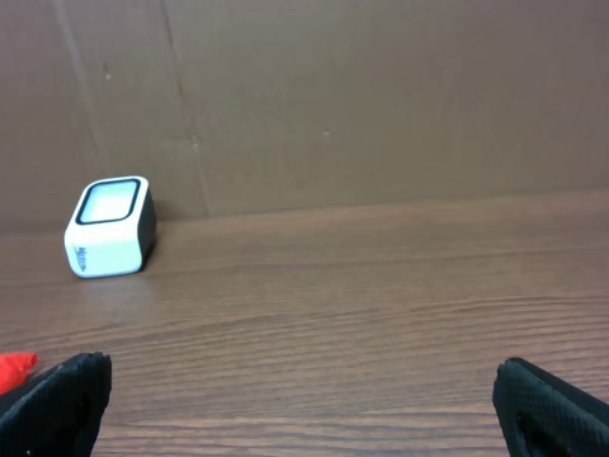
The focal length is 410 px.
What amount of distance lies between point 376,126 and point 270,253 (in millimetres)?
239

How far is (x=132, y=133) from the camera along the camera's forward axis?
598mm

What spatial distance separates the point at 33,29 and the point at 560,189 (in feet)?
2.560

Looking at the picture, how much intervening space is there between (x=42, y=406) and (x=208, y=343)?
1.048ft

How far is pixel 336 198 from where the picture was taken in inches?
25.29

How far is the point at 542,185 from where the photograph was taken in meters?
0.631

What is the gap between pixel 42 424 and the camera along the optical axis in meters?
0.073

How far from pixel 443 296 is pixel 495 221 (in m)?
0.196

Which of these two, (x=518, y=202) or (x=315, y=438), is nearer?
(x=315, y=438)

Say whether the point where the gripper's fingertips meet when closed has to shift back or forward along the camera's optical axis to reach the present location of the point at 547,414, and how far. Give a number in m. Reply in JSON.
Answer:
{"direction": "back", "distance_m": 0.020}

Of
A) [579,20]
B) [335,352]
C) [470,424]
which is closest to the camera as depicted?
[470,424]

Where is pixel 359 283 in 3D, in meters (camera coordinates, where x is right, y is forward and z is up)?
(0.060, 0.448, -0.060)

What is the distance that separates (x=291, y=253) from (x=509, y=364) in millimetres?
438

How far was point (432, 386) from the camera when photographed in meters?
0.314

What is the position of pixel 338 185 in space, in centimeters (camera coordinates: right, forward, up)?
(5.2, 63.3, 6.5)

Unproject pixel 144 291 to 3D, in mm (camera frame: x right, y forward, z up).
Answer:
(-186, 474, -73)

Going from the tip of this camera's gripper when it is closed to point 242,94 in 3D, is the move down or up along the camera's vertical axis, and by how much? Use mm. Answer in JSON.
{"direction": "up", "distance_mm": 221}

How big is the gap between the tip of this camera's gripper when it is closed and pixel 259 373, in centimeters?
26.4

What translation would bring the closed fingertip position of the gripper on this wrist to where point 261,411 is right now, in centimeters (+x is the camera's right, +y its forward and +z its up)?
(-3.1, 21.1, -10.2)

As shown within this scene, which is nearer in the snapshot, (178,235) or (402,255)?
(402,255)

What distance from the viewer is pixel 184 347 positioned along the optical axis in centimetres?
38.0

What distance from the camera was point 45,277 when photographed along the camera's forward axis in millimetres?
524

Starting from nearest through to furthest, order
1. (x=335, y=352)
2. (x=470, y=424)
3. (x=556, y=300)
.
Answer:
(x=470, y=424), (x=335, y=352), (x=556, y=300)

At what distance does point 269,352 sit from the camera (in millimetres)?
363

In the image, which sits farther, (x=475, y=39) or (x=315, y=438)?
(x=475, y=39)

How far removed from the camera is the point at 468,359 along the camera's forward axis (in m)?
0.335
